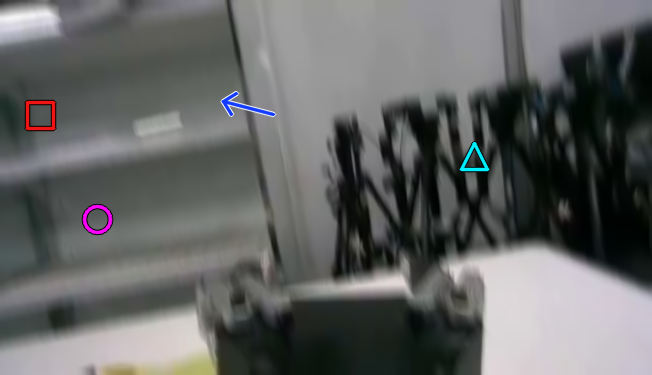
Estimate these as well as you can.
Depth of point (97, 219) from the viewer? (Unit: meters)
1.28
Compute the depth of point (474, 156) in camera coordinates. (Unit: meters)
1.24
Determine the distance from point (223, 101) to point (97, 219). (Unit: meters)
0.66
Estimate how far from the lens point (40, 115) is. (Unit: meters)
1.25
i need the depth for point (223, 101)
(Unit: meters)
1.29
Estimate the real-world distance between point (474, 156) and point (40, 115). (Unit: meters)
1.63
